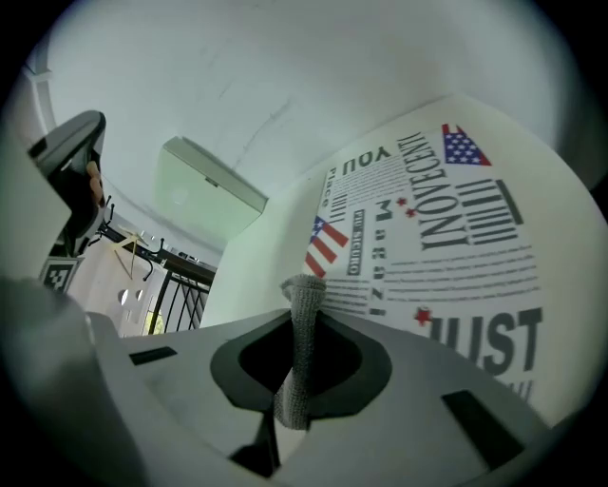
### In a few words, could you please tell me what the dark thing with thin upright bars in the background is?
A railing

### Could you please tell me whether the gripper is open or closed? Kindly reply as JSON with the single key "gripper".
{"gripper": "closed"}

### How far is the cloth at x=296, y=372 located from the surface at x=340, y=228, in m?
about 0.124m

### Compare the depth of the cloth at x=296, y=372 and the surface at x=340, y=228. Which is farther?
the surface at x=340, y=228

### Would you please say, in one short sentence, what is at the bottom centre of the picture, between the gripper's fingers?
It is a piece of grey fabric.

